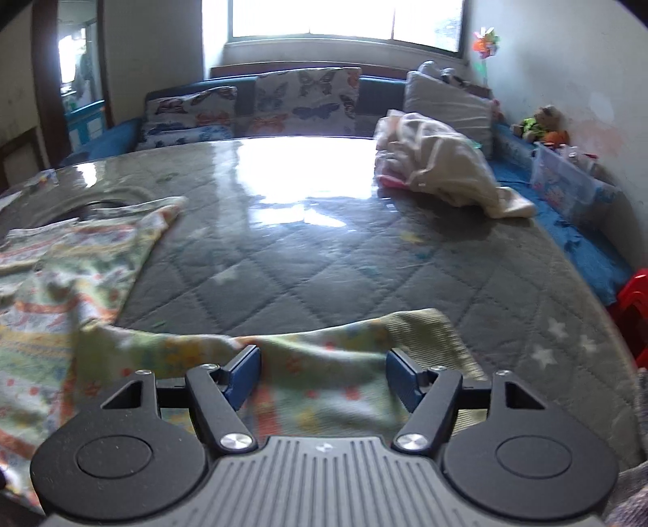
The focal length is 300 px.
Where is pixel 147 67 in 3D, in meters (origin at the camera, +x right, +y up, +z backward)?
(-1.195, 1.438, -1.376)

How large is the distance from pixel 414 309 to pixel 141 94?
225.7 centimetres

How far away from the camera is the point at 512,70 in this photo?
138.9cm

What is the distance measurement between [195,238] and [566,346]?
0.33 metres

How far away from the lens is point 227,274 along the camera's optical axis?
223mm

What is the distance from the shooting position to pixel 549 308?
8.11 inches

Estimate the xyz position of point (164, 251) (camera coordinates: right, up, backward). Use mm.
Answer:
(-145, 27, -244)

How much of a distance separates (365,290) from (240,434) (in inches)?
6.54

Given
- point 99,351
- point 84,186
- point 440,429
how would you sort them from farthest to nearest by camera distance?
point 84,186 > point 99,351 > point 440,429

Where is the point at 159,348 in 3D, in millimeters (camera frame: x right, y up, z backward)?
(-94, -38, -151)

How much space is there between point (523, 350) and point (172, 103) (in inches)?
77.67

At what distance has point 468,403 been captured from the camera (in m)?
0.08

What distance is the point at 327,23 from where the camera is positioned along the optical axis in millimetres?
1839

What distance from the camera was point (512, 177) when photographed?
1.29m

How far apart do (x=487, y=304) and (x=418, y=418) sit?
0.18 metres

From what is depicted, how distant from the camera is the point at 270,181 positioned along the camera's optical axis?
0.35 meters

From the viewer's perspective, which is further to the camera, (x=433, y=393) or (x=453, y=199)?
(x=453, y=199)

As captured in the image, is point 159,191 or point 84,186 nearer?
point 159,191

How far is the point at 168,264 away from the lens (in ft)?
0.76

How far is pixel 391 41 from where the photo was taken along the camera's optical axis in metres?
1.90

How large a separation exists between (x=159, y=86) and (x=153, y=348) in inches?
84.79

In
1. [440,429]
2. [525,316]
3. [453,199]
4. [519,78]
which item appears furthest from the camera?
[519,78]

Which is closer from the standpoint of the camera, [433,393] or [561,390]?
[433,393]
